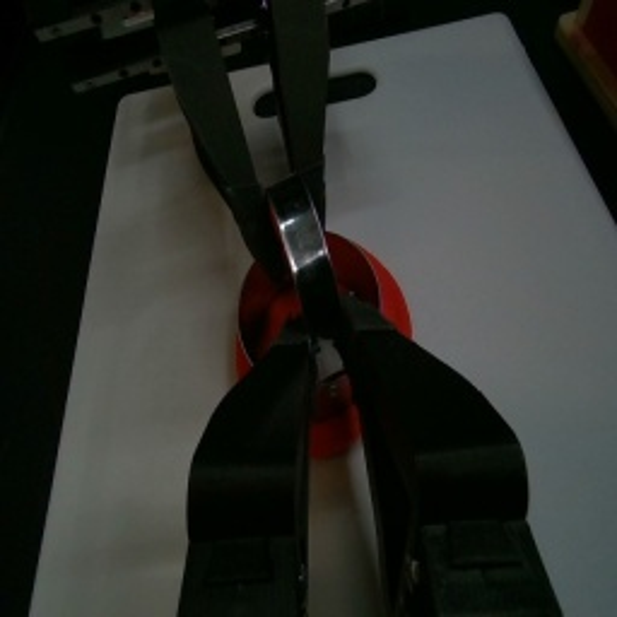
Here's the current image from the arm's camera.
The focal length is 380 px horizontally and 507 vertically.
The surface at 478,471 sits 3 in from the camera.
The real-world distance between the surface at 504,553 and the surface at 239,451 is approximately 2 in.
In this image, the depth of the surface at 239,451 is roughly 3 in.
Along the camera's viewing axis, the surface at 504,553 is 3 in out.
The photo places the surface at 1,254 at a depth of 8 in.
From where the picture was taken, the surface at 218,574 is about 3 in away.
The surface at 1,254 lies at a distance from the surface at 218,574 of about 8 in.
